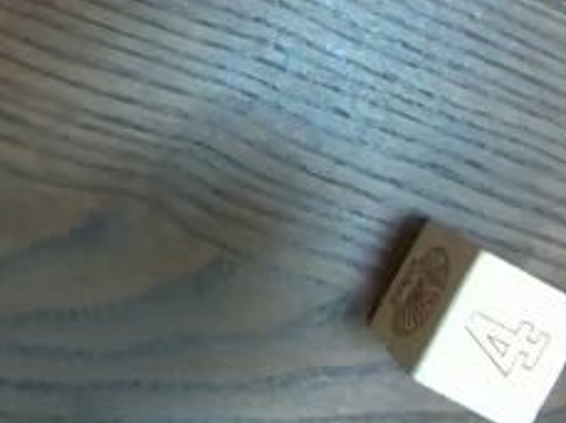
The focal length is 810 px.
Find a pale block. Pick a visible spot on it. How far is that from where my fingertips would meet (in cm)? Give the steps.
Where the fingertips would meet: pixel (221, 385), depth ≈ 9.5 cm
Pale block: pixel (478, 325), depth ≈ 16.2 cm
Forward = object depth - fingertip depth = 16.2 - 9.5 = 6.7 cm
Right of the fingertips ≈ 5.1 cm
Down from the fingertips ≈ 1.2 cm
Straight-line distance = √(forward² + right² + down²) = √(6.7² + 5.1² + 1.2²) = 8.5 cm
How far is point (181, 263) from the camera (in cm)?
18.4
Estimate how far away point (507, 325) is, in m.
0.163
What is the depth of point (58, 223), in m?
0.179
